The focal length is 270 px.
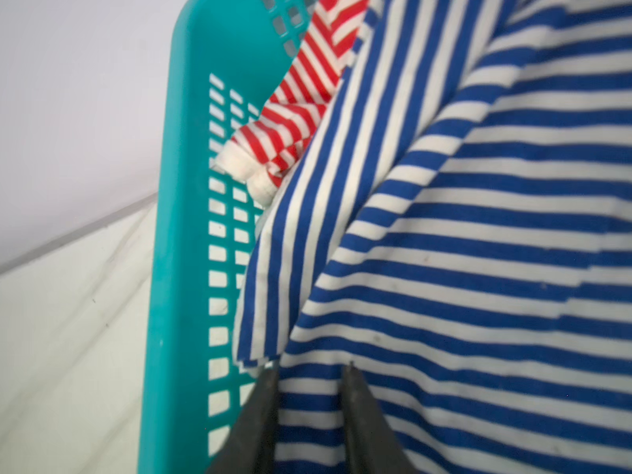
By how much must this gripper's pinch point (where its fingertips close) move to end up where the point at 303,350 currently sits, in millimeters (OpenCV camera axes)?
(-2, -10, 1)

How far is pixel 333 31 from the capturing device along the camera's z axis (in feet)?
0.426

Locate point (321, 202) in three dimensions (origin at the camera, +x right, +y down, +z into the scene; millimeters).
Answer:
(2, -12, 96)

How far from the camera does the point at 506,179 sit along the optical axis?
8.7 centimetres

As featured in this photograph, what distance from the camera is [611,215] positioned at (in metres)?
0.080

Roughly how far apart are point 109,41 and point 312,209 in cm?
19.0

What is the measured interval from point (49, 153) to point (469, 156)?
34.3 centimetres

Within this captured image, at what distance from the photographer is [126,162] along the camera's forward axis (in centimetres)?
27.2

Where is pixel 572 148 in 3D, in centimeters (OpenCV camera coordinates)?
(7.6, -2.4, 8.1)

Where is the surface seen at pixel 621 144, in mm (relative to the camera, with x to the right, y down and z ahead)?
(85, -24, 77)

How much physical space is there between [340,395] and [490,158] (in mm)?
88

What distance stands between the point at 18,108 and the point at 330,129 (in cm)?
26.4

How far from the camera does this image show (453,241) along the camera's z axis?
93 millimetres

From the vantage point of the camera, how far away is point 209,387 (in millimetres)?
95

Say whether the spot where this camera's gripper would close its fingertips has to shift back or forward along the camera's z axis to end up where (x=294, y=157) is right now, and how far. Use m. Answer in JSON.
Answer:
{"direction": "forward", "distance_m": 0.032}

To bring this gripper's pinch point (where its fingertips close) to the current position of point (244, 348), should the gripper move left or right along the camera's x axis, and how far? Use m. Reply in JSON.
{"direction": "left", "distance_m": 0.024}

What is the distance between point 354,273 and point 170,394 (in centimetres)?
7.1

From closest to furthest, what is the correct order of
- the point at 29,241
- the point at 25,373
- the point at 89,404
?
the point at 89,404
the point at 25,373
the point at 29,241

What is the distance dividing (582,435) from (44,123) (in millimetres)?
363

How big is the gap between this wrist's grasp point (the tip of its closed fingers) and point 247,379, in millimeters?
29

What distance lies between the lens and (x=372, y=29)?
8.8cm

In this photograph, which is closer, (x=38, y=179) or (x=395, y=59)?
(x=395, y=59)

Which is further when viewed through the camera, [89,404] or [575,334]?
[89,404]

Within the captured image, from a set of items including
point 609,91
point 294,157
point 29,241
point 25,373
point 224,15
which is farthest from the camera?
point 29,241

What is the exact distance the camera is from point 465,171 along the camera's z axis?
91mm

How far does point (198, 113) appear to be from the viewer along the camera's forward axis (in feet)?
0.419

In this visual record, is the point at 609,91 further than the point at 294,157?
No
